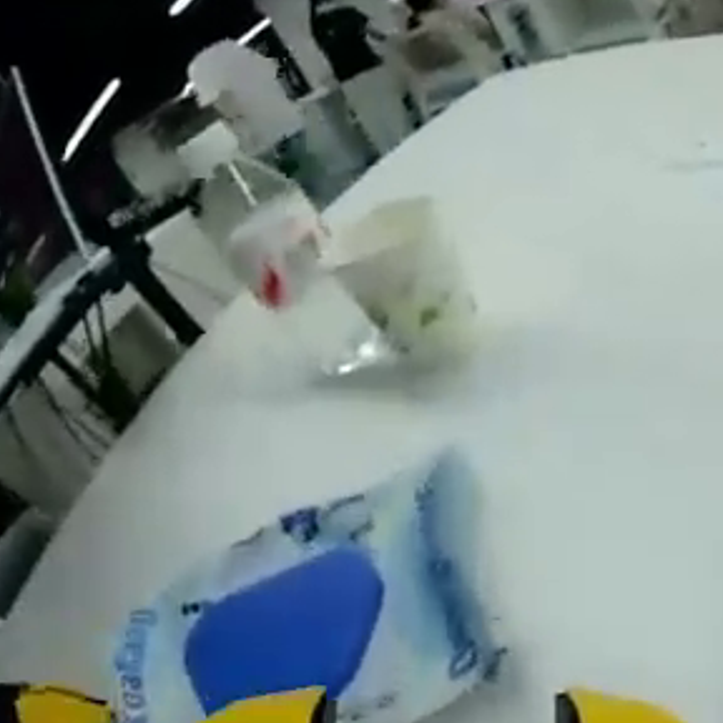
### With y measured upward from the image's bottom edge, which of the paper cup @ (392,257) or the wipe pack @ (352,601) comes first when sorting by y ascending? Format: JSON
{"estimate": "the wipe pack"}

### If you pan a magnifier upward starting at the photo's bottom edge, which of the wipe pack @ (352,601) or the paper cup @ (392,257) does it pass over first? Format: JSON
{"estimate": "the wipe pack"}

